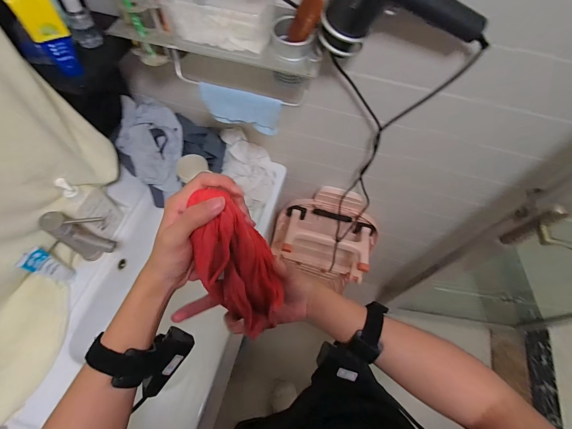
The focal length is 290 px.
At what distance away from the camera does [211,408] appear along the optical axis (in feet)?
3.261

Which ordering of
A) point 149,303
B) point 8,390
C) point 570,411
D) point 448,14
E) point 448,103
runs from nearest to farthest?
point 149,303 → point 448,14 → point 8,390 → point 448,103 → point 570,411

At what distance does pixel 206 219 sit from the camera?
0.870ft

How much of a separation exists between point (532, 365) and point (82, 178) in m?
1.851

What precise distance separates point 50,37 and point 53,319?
58.3 cm

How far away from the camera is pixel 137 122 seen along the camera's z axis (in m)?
0.743

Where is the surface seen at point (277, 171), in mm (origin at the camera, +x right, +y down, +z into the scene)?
(-26, -126, 854)

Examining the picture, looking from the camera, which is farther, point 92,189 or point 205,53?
point 92,189

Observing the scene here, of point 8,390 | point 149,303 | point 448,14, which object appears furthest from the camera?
point 8,390

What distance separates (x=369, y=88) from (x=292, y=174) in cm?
33.7

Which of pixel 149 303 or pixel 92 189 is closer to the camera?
pixel 149 303

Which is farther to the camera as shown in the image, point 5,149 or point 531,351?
point 531,351

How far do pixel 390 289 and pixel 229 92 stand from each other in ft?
3.677

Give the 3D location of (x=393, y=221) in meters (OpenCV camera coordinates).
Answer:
(0.438, 0.030, 1.195)

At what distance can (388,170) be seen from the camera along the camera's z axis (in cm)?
112.2

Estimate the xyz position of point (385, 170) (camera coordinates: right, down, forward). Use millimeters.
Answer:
(387, -171, 1130)

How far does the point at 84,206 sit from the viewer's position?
0.658 m

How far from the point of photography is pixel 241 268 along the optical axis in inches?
11.62

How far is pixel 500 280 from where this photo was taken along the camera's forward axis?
1398 mm

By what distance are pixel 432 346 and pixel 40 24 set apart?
2.340 ft

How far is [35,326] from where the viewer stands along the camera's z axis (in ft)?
2.110

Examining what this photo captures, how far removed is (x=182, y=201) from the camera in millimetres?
291

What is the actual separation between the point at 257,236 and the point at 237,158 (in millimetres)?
535
